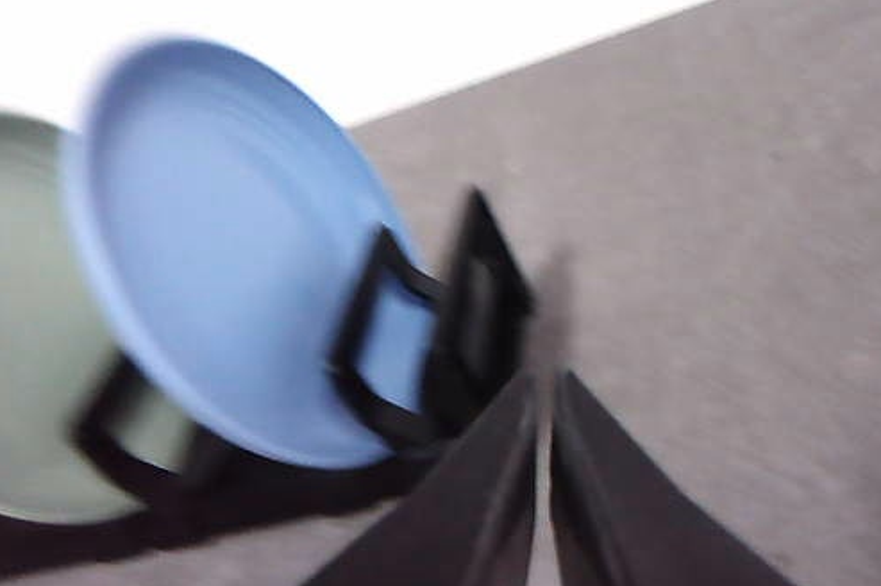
(1) If the green plate @ x=34, y=345 were picked up and set down at the blue plate @ x=229, y=211, which way would it have moved across the image: left or right?
Solution: right
(2) The blue plate @ x=229, y=211 stays where it is. Does the green plate @ x=34, y=345 need to move up or down in the image to get there?
Solution: up
(3) moving the gripper 30 cm forward: do the fingertips end up short of the green plate @ x=34, y=345? Yes or no?
Solution: No.
